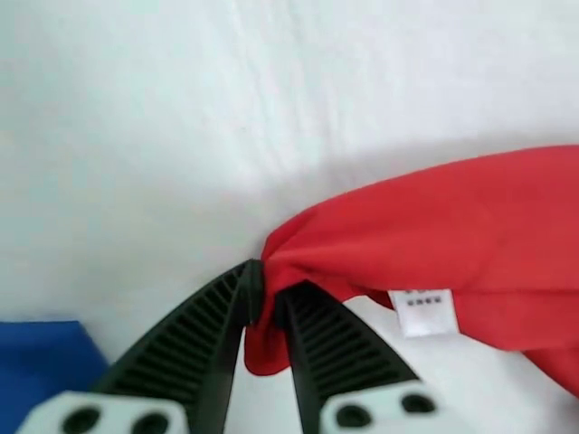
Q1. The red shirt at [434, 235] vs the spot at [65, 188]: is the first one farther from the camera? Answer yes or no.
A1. no

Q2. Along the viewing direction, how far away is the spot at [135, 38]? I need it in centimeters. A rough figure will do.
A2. Close to 13 cm.

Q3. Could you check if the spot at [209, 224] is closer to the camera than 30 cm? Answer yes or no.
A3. yes

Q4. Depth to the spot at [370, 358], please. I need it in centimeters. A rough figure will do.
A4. Estimated at 9 cm.

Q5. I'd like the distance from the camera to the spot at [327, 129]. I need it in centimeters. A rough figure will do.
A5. The camera is 13 cm from the spot at [327, 129].

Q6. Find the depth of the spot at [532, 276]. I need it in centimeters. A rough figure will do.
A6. Roughly 13 cm.

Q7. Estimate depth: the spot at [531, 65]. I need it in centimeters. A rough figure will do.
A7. That's 12 cm.

